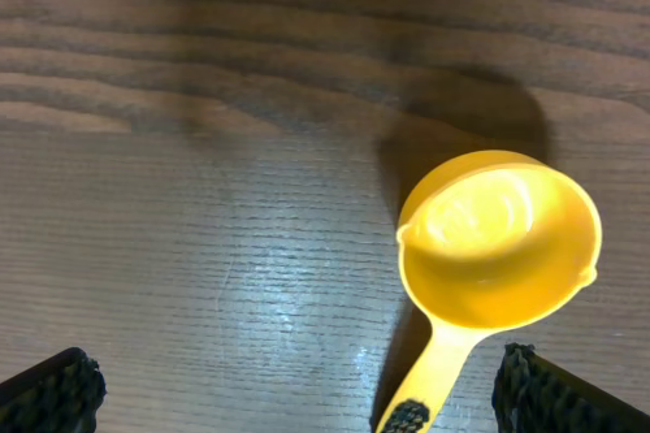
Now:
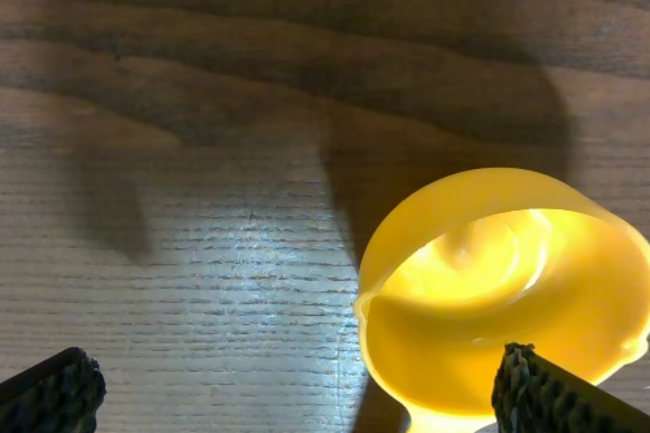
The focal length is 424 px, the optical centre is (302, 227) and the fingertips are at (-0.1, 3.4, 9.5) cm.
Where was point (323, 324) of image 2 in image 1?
[368, 269]
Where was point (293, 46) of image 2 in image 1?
[359, 70]
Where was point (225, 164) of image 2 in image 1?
[308, 147]
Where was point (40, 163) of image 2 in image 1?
[184, 142]
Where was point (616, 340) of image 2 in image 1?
[577, 271]
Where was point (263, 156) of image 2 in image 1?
[335, 143]
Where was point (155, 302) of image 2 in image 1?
[249, 247]
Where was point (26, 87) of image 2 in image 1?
[183, 92]
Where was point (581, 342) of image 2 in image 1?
[557, 281]
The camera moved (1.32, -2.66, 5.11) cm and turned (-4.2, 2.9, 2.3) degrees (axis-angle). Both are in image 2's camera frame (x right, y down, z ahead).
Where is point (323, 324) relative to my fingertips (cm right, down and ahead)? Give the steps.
Match in image 1: (368, 269)
Lens distortion: small
Corrected for the turn = (368, 269) rotated by (4.2, -2.9, -2.3) degrees = (347, 235)
Disparity in y = 235 - 324 = -89 px
Pixels from centre = 235 - 227 = 8 px
Depth = (focal length * move down - pixels from centre * move ahead) / disparity = (424 * (-2.66) - 8 * 5.11) / (-89) = (-1127.84 - 40.88) / (-89) = -1168.72 / (-89) = 13.1 cm
Right of the camera = (x - centre x) * depth / focal length = (323 - 302) * 13.1 / 424 = 0.6 cm
Down from the camera = (y - centre y) * depth / focal length = (324 - 227) * 13.1 / 424 = 3.0 cm
Offset = (right, down, depth) - fingertips = (0.6, 3.0, 13.1) - (-0.1, 3.4, 9.5) = (0.7, -0.4, 3.6) cm
Between the fingers? no
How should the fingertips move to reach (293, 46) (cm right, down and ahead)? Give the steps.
Match in image 1: (359, 70)
Lens distortion: small
Corrected for the turn = (359, 70) rotated by (4.2, -2.9, -2.3) degrees = (332, 33)
Disparity in x = 332 - 293 = 39 px
Pixels from centre = 332 - 302 = 30 px
Depth = (focal length * move right - pixels from centre * move ahead) / disparity = (424 * 1.32 - 30 * 5.11) / 39 = (559.68 - 153.3) / 39 = 406.38 / 39 = 10.4 cm
Right of the camera = (x - centre x) * depth / focal length = (293 - 302) * 10.4 / 424 = -0.2 cm
Down from the camera = (y - centre y) * depth / focal length = (46 - 227) * 10.4 / 424 = -4.4 cm
Offset = (right, down, depth) - fingertips = (-0.2, -4.4, 10.4) - (-0.1, 3.4, 9.5) = (-0.1, -7.8, 0.9) cm
Between the fingers? no
